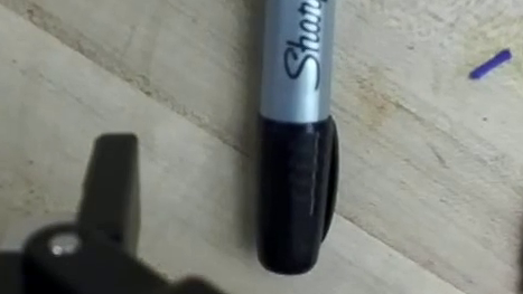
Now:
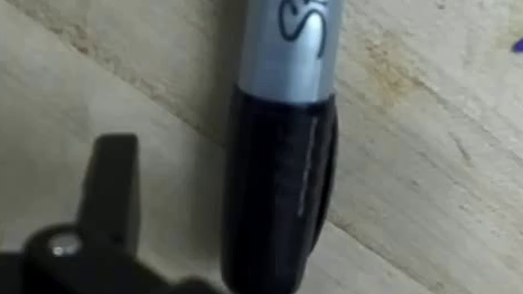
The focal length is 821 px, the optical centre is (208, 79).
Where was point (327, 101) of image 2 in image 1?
[326, 120]
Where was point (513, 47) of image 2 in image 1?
[469, 75]
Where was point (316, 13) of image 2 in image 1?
[311, 58]
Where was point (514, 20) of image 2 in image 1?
[468, 55]
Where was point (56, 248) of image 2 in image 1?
on the gripper
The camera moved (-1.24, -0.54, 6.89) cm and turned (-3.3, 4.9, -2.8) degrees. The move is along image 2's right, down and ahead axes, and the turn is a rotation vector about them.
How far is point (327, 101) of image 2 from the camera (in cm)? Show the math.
Same point in image 1: (326, 120)
Lens distortion: small
Corrected for the turn = (326, 120) rotated by (3.3, -4.9, 2.8) degrees = (254, 76)
Parallax in x = 254 - 327 = -73 px
Pixels from centre = 254 - 208 = 46 px
Depth = (focal length * move right - pixels from centre * move ahead) / parallax = (821 * (-1.24) - 46 * 6.89) / (-73) = (-1018.04 - 316.94) / (-73) = -1334.98 / (-73) = 18.3 cm
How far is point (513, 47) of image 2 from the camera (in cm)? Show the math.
Same point in image 1: (469, 75)
Lens distortion: small
Corrected for the turn = (469, 75) rotated by (3.3, -4.9, 2.8) degrees = (395, 39)
Parallax in x = 395 - 513 = -118 px
Pixels from centre = 395 - 208 = 187 px
Depth = (focal length * move right - pixels from centre * move ahead) / parallax = (821 * (-1.24) - 187 * 6.89) / (-118) = (-1018.04 - 1288.43) / (-118) = -2306.47 / (-118) = 19.5 cm
